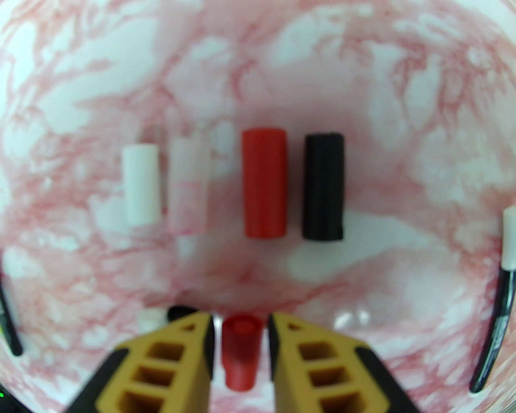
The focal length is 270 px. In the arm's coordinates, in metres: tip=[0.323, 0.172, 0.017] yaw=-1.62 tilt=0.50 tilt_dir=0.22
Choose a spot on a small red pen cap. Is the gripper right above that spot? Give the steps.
Small red pen cap: pixel (242, 350)
Where the gripper would land: (252, 314)
Gap right in the image ≈ -0.003 m
Gap up in the image ≈ -0.015 m
Image right, in the arm's axes = (cos(yaw), sin(yaw)) = (cos(-1.62), sin(-1.62)) = (-0.049, -0.999)
Image up, in the arm's axes = (-sin(yaw), cos(yaw)) = (0.999, -0.049)
Move = gap right · image right + gap up · image up = -0.003 · (-0.049, -0.999) + (-0.015) · (0.999, -0.049) = (-0.015, 0.004) m
New position = tip + move = (0.323, 0.172) + (-0.015, 0.004) = (0.308, 0.176) m
Distance to move = √((-0.015)² + 0.004²) = 0.016 m
Lined up (within 0.02 m)? 0.016 < 0.02, so yes
